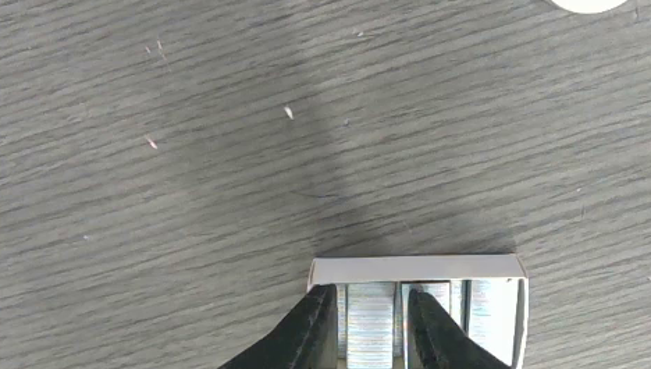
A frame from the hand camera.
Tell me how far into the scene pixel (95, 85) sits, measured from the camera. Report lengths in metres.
It's 0.15 metres away.
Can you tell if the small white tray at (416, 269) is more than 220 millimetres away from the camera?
No
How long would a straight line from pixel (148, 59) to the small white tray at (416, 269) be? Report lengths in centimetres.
approx 8 centimetres
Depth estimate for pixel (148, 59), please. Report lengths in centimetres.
It's roughly 15 centimetres from the lens.
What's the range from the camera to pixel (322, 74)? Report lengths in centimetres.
Close to 14 centimetres.
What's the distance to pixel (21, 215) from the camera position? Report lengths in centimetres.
It's roughly 16 centimetres from the lens.
